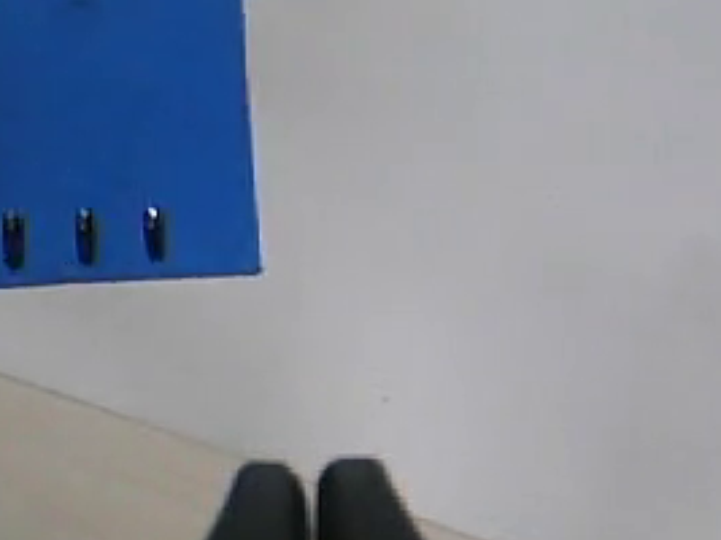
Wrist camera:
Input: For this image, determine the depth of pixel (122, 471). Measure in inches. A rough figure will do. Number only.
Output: 30
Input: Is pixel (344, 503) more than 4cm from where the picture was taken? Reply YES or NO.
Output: YES
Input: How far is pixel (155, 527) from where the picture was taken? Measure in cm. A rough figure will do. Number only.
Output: 72
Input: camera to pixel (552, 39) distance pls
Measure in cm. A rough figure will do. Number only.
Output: 63
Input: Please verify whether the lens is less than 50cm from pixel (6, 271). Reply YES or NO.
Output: YES
